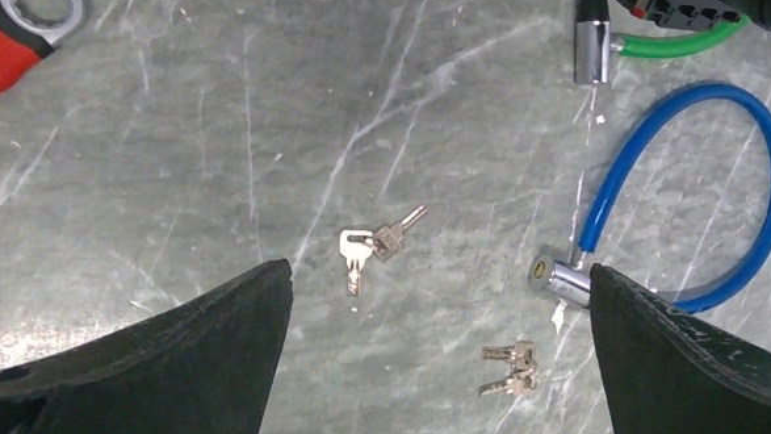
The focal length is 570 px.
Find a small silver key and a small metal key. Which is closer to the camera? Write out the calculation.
Small silver key: pixel (390, 234), depth: about 33.6 cm
Small metal key: pixel (518, 383), depth: about 39.3 cm
Compare the depths: 33.6 < 39.3
Answer: small silver key
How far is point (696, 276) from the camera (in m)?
0.456
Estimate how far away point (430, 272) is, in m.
0.353
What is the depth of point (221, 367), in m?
0.107
